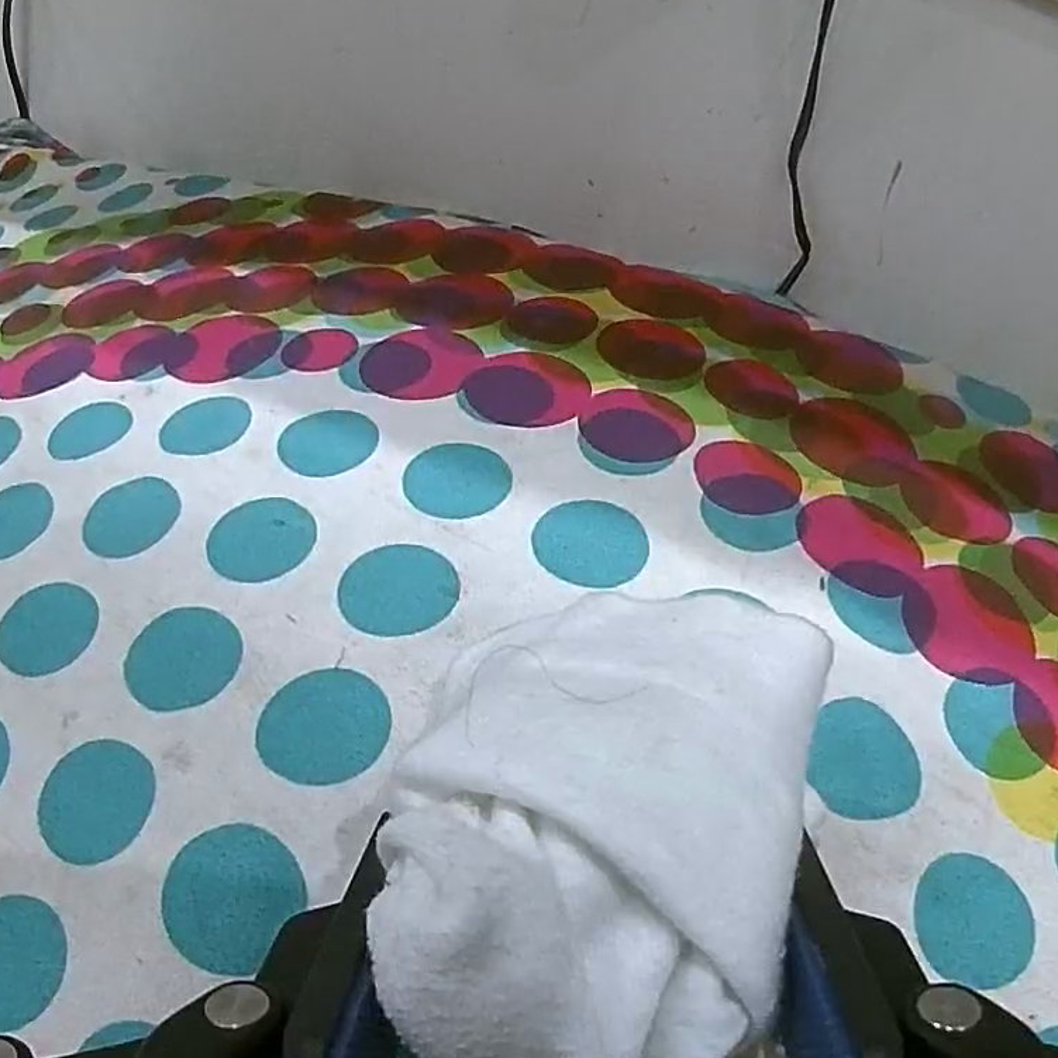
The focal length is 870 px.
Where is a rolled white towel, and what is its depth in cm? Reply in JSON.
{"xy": [607, 851], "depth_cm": 8.6}
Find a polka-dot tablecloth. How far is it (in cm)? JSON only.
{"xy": [30, 654], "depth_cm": 15.1}
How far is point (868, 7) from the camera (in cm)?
18.1
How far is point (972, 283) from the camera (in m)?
0.225
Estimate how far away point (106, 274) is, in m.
0.251
